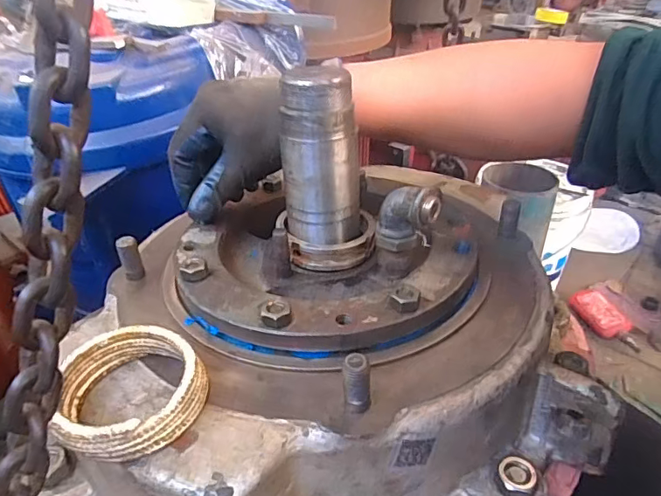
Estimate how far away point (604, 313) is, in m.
1.26
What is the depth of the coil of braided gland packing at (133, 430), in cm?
29.0
